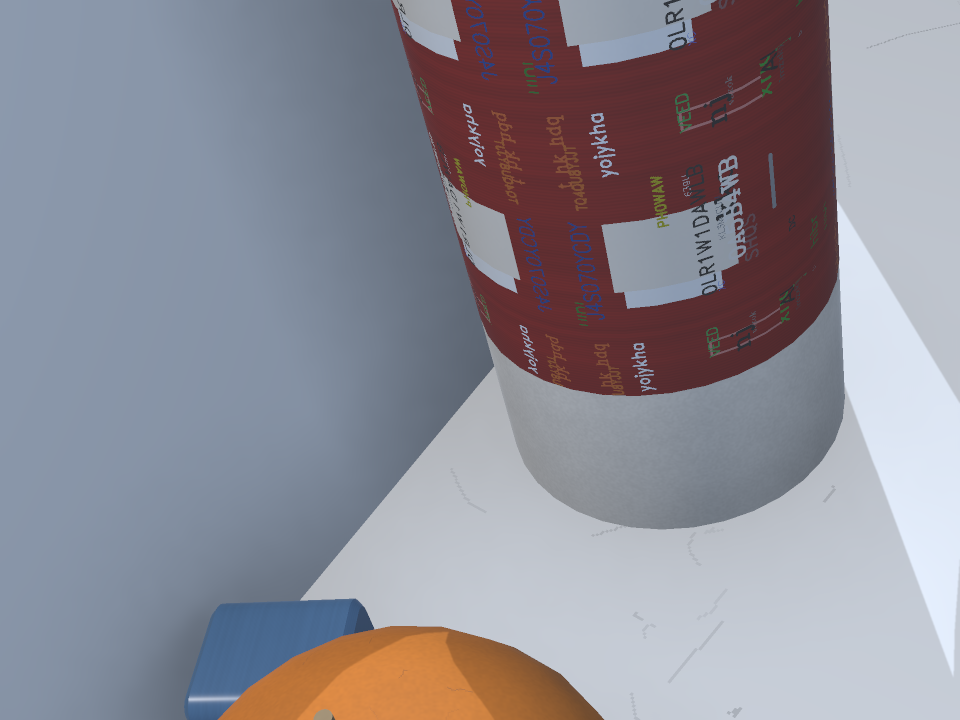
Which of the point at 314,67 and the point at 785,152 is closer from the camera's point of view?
the point at 785,152

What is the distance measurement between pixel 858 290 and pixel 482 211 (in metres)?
0.12

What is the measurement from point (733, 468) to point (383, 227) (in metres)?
0.09

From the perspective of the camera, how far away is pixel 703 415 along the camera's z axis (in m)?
0.26

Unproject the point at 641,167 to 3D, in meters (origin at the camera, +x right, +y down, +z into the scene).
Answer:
(0.027, -0.032, 0.220)

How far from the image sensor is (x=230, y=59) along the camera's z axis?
234 mm

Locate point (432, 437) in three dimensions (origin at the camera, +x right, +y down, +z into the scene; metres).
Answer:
(-0.011, 0.018, 0.316)

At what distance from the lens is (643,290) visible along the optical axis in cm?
23.8

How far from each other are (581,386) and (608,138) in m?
0.06

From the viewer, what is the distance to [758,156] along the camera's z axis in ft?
0.74

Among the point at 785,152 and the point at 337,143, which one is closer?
the point at 785,152

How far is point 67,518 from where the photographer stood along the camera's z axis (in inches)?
9.01

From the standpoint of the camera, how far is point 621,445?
267 mm

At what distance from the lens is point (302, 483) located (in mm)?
280

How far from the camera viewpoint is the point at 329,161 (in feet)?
0.86

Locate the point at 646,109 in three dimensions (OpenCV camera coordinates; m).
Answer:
(0.027, -0.040, 0.213)

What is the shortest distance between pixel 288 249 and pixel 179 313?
29mm

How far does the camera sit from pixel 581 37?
0.20m

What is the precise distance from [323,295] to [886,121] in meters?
0.18

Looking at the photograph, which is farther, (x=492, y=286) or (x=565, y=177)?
(x=492, y=286)
